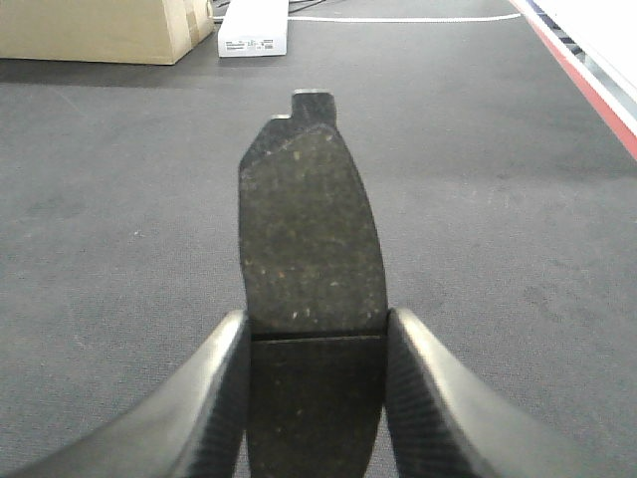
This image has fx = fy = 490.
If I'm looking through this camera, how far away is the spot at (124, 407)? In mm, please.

375 mm

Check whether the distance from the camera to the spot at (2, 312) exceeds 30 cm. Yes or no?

yes

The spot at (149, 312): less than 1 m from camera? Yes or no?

yes

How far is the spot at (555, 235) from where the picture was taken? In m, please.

0.535 m

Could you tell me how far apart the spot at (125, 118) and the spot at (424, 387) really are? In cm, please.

81.4 cm

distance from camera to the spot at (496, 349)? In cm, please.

41.5 cm

